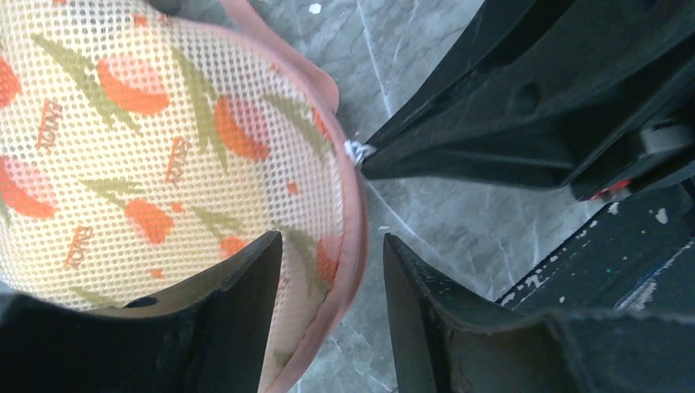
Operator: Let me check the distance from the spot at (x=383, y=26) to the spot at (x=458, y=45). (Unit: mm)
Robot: 125 mm or so.
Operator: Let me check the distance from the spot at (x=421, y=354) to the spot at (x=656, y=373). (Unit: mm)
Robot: 41 mm or so.
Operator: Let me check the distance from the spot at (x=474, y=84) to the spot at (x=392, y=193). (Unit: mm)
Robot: 119 mm or so.
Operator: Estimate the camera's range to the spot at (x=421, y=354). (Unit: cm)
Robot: Around 6.7 cm.
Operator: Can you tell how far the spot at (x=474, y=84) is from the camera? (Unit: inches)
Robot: That's 4.4 in.
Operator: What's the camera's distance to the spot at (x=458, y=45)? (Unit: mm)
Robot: 113 mm.
